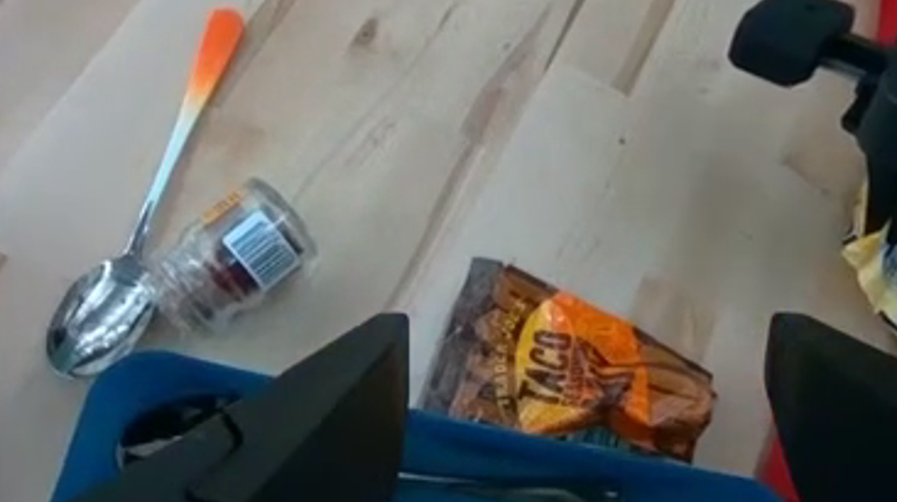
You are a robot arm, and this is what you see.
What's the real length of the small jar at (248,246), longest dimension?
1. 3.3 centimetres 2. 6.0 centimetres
2
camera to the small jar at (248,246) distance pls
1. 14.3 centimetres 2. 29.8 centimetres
2
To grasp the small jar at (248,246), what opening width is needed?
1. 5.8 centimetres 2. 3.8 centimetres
2
